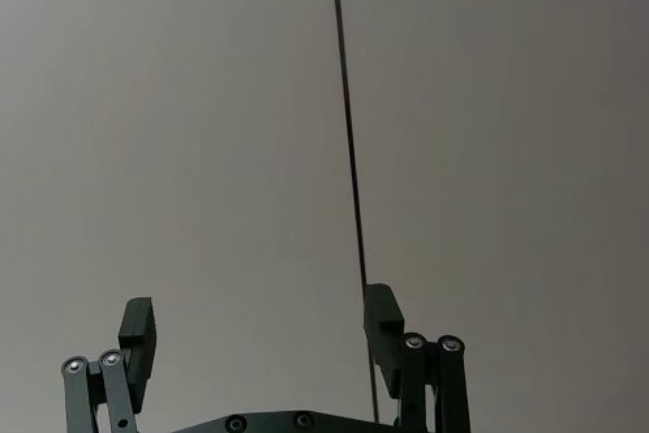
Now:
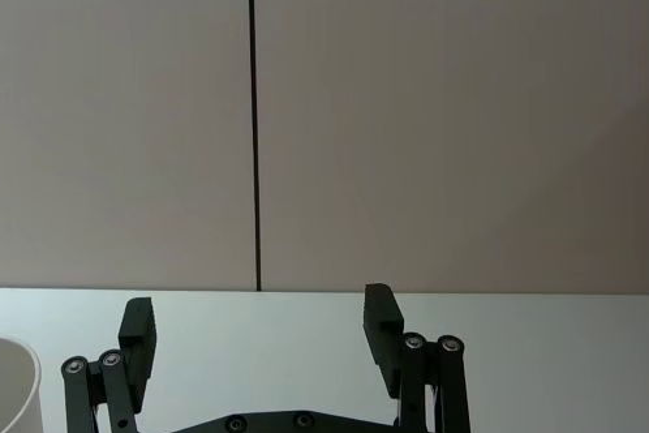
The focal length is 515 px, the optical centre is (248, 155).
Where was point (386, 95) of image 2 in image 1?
[498, 246]
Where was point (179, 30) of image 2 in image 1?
[284, 198]
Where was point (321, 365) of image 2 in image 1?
out of view
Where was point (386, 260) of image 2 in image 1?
[517, 414]
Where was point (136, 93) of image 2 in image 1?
[245, 258]
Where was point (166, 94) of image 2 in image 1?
[274, 257]
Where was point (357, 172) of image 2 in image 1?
[475, 324]
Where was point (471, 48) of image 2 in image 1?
[585, 196]
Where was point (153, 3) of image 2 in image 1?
[258, 176]
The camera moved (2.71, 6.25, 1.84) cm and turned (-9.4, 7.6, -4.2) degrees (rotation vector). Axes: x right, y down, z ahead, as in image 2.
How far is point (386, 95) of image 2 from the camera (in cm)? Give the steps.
In image 1: (498, 246)
Lens distortion: small
With the camera's turn undone = (498, 246) rotated by (9.4, -7.6, 4.2) degrees = (411, 172)
Shift in y = 172 - 95 = 77 px
Pixels from centre = 172 - 155 = 17 px
Depth = (focal length * move down - pixels from centre * move ahead) / shift = (515 * 6.25 - 17 * 1.84) / 77 = (3218.75 - 31.28) / 77 = 3187.47 / 77 = 41.4 cm
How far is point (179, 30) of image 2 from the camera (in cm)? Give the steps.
In image 1: (284, 198)
Lens distortion: small
With the camera's turn undone = (284, 198) rotated by (9.4, -7.6, 4.2) degrees = (215, 113)
Shift in y = 113 - 30 = 83 px
Pixels from centre = 113 - 155 = -42 px
Depth = (focal length * move down - pixels from centre * move ahead) / shift = (515 * 6.25 - (-42) * 1.84) / 83 = (3218.75 - (-77.28)) / 83 = 3296.03 / 83 = 39.7 cm
